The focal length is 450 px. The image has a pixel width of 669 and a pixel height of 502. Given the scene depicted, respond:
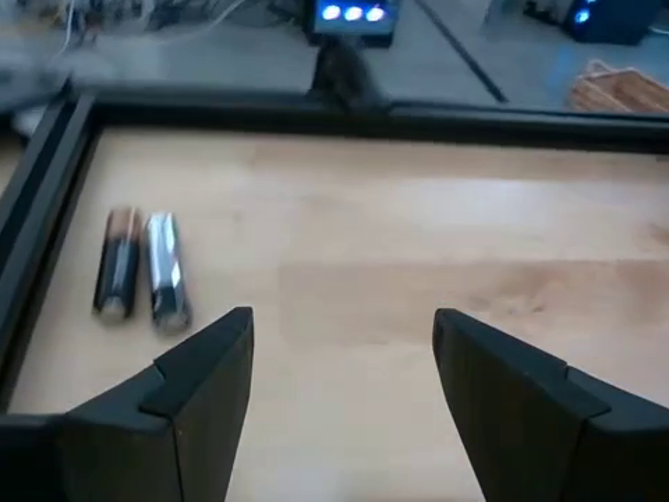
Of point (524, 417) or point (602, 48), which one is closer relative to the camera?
point (524, 417)

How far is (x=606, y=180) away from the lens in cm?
28.9

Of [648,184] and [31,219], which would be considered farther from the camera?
[648,184]

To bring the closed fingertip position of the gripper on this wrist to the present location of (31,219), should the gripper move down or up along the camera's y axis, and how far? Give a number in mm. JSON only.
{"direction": "up", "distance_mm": 32}

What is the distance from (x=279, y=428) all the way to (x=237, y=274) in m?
0.068

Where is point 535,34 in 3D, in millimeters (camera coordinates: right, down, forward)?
(1357, -1470, 3153)

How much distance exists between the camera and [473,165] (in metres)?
0.276

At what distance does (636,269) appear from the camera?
0.774 feet

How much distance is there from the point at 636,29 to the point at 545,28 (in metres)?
0.539

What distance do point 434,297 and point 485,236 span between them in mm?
54

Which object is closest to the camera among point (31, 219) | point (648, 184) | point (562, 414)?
point (562, 414)

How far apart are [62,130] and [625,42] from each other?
3.841 meters

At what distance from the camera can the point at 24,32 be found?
2.053 meters

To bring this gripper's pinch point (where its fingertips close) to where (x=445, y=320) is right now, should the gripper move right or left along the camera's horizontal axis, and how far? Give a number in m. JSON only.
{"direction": "right", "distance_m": 0.022}

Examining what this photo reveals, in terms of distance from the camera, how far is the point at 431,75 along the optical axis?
2.444 meters

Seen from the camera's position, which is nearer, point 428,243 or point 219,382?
point 219,382

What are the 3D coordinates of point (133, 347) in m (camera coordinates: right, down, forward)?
(-0.073, 0.035, 0.157)

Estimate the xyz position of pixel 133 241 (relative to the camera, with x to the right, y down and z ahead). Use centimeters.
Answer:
(-8.2, -0.4, 17.8)

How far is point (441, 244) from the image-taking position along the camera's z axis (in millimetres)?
223

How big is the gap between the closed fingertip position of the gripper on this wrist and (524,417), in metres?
0.047

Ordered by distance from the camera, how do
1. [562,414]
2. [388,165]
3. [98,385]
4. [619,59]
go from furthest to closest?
[619,59] > [388,165] > [98,385] > [562,414]

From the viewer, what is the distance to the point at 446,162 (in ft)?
0.899

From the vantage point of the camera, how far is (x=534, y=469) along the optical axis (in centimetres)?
7.1

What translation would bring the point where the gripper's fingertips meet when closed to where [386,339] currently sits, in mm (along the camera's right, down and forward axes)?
(18, 15, 70)

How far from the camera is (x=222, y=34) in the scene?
7.838 ft

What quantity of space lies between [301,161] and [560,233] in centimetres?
14.3

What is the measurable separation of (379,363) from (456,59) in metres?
2.807
